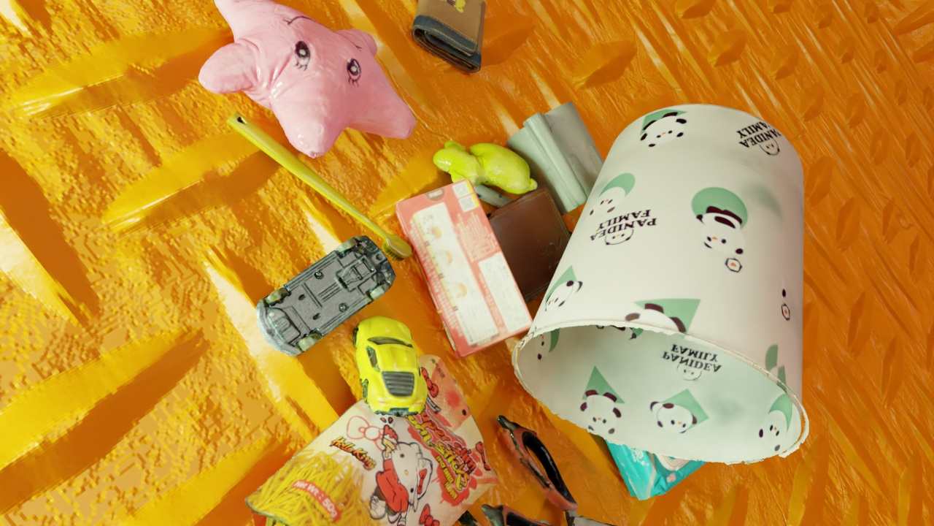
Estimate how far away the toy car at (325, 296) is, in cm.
53.5
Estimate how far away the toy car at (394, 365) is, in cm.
52.4
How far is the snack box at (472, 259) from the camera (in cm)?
61.5
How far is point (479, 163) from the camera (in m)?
0.67
